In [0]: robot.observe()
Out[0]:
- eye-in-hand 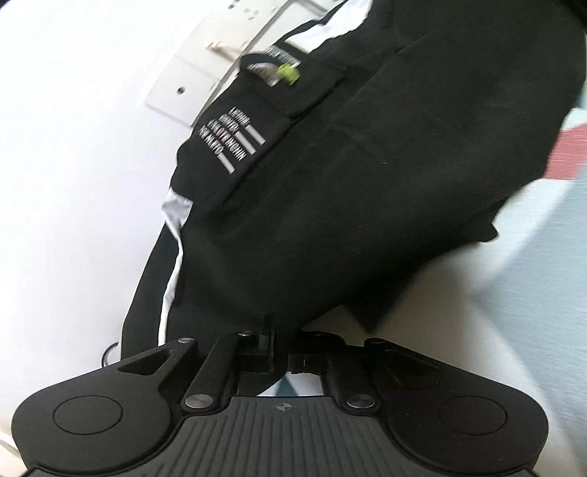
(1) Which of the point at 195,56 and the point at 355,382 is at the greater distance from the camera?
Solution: the point at 195,56
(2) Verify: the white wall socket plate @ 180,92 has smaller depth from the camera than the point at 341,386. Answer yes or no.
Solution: no
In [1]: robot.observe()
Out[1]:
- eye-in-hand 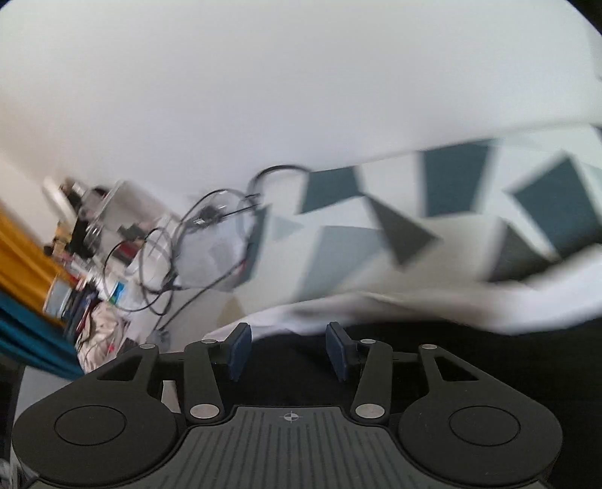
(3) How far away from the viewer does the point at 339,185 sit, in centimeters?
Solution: 39.9 cm
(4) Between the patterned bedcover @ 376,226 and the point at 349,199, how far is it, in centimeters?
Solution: 6.9 cm
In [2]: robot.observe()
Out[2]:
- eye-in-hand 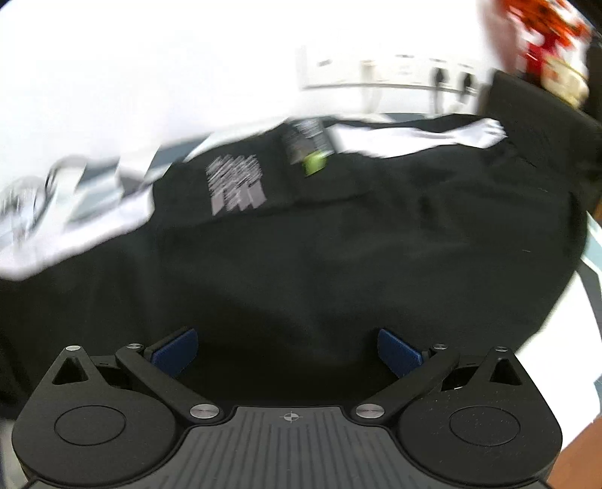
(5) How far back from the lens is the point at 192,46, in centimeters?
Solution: 37.6 cm
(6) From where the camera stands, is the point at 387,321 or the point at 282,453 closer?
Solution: the point at 282,453
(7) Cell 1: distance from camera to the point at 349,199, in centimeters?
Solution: 37.0 cm
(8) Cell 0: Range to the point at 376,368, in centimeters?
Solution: 7.3 cm
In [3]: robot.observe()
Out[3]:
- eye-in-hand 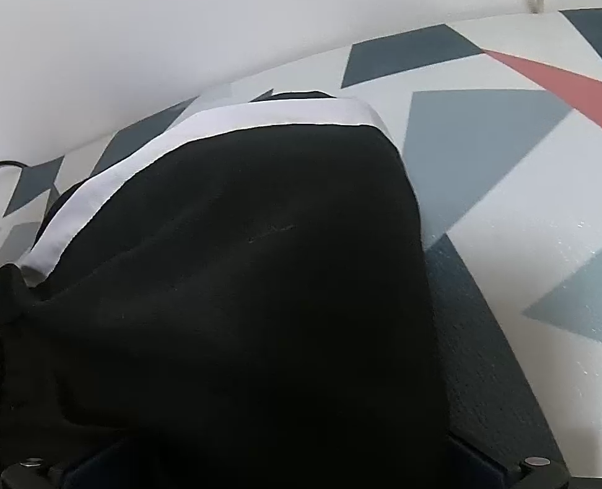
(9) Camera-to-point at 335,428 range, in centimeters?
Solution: 11.1 cm
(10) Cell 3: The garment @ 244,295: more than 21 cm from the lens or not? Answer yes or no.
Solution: no
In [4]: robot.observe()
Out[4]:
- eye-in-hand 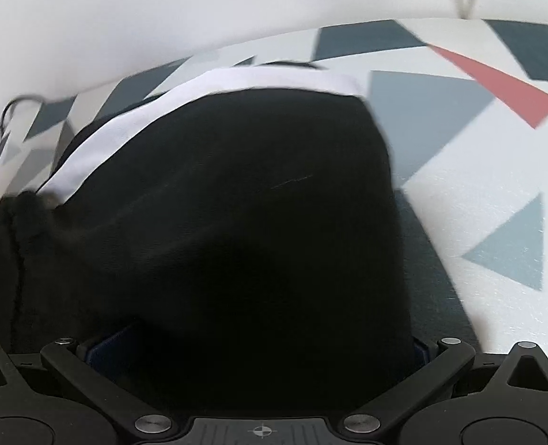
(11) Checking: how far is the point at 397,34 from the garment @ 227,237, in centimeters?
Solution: 31.1 cm
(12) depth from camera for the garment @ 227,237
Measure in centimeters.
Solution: 11.3 cm
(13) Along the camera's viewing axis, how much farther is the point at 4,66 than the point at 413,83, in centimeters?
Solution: 17.1 cm
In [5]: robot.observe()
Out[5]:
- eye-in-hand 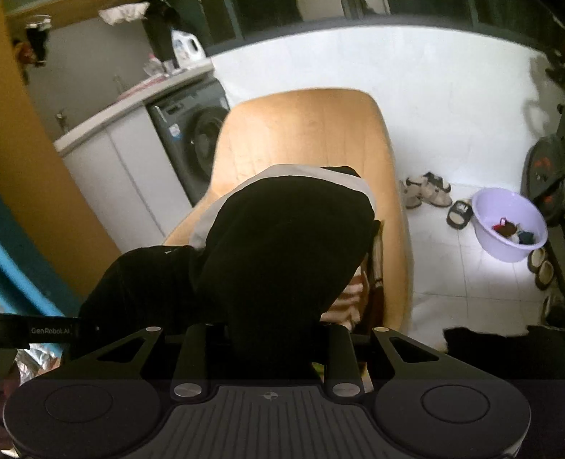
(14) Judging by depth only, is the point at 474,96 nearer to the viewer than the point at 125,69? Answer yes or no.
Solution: yes
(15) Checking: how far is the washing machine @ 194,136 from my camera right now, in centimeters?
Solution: 145.2 cm
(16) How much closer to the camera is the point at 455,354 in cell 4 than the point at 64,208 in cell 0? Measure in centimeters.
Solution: 31.2 cm
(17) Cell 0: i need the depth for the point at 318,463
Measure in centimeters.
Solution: 3.9 cm
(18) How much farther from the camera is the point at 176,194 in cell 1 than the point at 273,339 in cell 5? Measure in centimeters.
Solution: 54.6 cm
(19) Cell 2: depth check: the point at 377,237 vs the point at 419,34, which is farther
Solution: the point at 419,34
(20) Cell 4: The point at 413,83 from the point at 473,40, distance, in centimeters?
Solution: 10.6 cm
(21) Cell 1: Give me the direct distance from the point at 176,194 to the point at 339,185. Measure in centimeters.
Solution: 42.5 cm
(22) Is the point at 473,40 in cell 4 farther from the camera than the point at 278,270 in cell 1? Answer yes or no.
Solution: no
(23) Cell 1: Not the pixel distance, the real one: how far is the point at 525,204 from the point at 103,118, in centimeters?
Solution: 73.5 cm
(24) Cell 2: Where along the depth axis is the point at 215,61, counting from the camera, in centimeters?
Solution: 40.7 cm
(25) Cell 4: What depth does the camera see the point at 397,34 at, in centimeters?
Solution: 31.0 cm
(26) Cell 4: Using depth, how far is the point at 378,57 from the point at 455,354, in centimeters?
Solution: 28.5 cm
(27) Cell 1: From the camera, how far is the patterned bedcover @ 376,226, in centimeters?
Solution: 31.9 cm
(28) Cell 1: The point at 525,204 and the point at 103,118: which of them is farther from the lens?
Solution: the point at 103,118
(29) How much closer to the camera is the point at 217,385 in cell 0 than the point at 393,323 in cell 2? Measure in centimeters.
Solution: 7.7 cm
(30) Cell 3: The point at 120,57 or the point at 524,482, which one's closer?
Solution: the point at 524,482
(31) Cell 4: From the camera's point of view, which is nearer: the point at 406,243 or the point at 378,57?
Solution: the point at 406,243
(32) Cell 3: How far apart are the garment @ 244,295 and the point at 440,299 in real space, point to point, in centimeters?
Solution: 10.9 cm
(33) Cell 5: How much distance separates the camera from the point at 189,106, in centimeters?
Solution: 140.0 cm
